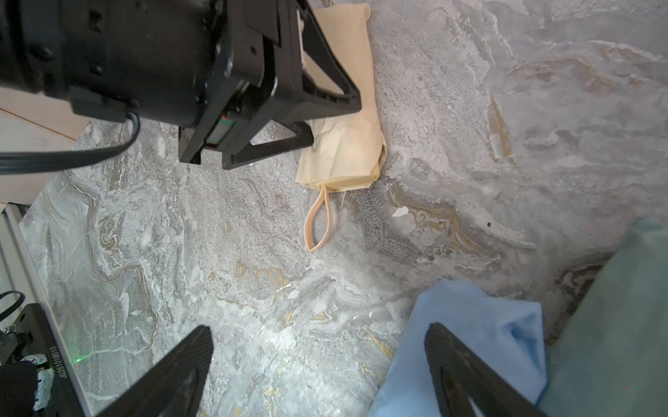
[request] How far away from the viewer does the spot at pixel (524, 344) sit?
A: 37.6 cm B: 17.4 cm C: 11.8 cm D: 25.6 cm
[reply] C
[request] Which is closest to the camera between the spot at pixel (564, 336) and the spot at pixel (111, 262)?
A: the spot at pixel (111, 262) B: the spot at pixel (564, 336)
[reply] B
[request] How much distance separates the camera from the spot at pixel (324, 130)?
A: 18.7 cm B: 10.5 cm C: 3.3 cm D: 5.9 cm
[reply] A
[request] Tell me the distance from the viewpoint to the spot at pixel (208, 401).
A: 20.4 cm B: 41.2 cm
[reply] A
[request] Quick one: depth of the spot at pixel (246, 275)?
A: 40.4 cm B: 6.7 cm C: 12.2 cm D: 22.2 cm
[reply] D
